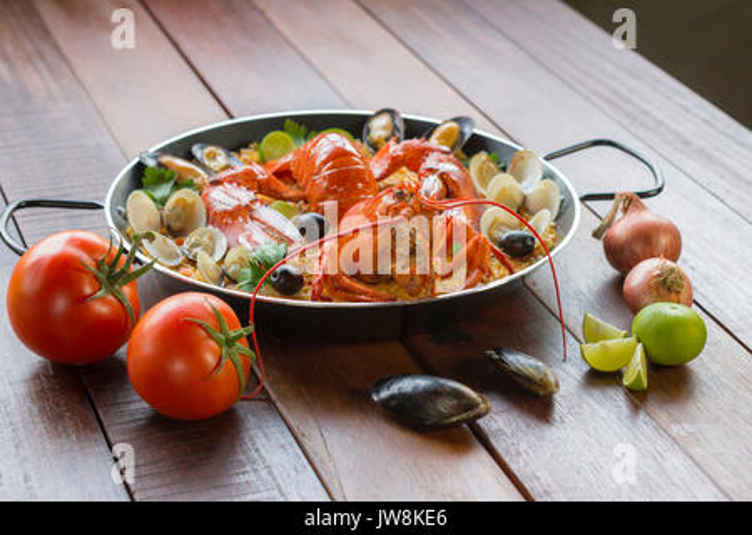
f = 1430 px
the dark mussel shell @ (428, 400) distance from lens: 80.0 cm
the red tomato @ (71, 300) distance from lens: 80.2 cm
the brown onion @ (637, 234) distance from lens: 92.5 cm
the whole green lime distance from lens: 83.7 cm
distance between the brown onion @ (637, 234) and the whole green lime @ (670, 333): 10.6 cm
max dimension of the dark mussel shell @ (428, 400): 6.7 cm
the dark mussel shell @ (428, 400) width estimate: 2.8 cm
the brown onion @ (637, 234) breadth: 5.4 cm
